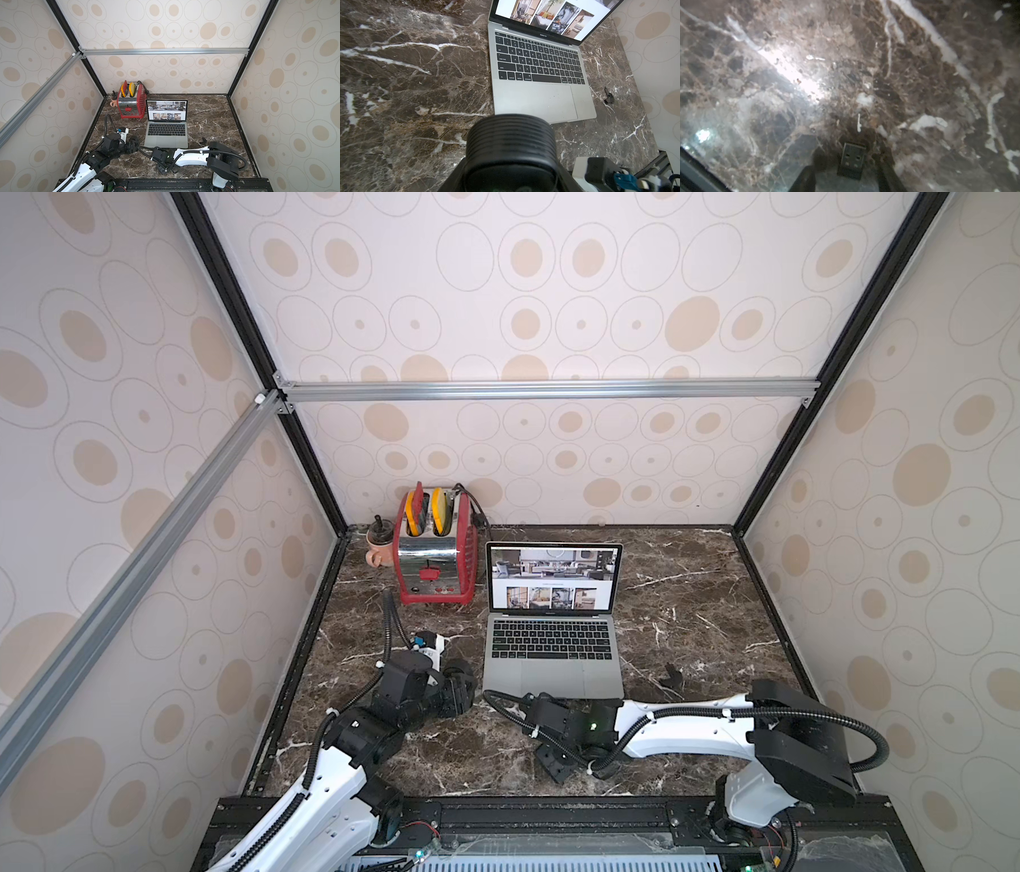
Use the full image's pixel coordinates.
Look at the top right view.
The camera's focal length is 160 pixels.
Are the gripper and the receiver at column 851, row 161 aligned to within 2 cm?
Yes.

